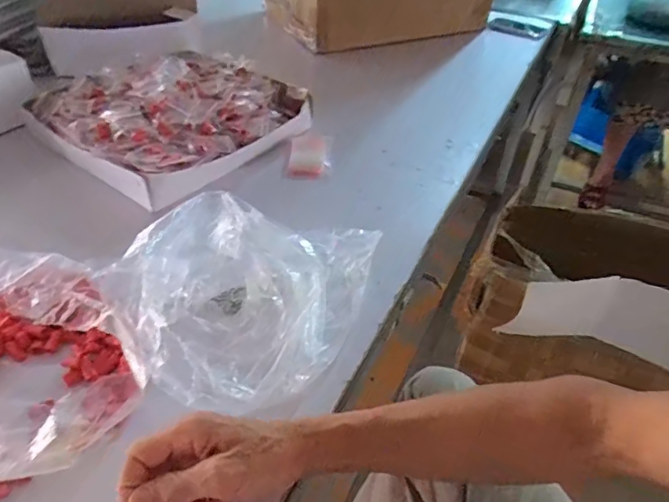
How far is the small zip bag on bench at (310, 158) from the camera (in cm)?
78.1
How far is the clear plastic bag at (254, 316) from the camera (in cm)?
50.1
